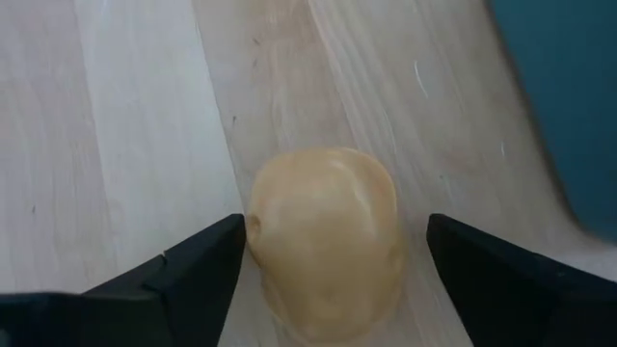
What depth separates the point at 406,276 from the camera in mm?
111

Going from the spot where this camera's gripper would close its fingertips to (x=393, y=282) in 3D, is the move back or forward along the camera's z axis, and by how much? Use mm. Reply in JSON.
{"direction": "back", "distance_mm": 18}

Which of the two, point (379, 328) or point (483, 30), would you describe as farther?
point (483, 30)

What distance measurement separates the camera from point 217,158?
0.386 ft

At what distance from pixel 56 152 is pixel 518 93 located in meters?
0.183

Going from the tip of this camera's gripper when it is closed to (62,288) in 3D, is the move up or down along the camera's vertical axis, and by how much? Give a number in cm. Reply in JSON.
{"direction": "down", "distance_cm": 1.9}

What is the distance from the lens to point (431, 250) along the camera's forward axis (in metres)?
0.106

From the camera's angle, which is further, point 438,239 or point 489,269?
point 438,239

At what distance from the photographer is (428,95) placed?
0.415ft

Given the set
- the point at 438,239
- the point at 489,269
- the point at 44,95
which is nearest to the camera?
the point at 489,269

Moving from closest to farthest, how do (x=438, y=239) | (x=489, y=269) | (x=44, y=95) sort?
(x=489, y=269) → (x=438, y=239) → (x=44, y=95)

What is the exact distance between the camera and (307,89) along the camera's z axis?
12.5 cm

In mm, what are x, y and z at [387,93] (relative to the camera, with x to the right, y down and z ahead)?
(31, -33, 126)

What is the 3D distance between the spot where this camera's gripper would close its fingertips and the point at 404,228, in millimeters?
24

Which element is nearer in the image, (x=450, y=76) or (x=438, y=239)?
(x=438, y=239)

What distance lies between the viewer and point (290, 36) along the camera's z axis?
13.0 cm

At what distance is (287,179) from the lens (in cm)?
8.9

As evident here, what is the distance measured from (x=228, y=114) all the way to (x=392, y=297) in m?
0.088

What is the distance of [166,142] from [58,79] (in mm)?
52

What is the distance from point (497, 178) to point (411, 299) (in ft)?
0.188

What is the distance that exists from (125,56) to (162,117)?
1.24 inches

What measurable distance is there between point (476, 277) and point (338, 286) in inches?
1.43

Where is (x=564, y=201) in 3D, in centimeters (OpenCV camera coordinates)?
(9.7, 1.0, 11.9)

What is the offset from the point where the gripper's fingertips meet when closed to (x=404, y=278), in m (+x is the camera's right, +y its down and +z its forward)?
(0.023, 0.017, 0.001)

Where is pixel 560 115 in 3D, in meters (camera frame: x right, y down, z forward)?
(0.091, -0.022, 0.113)

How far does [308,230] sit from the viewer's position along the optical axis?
0.084m

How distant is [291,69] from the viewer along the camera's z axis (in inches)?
4.99
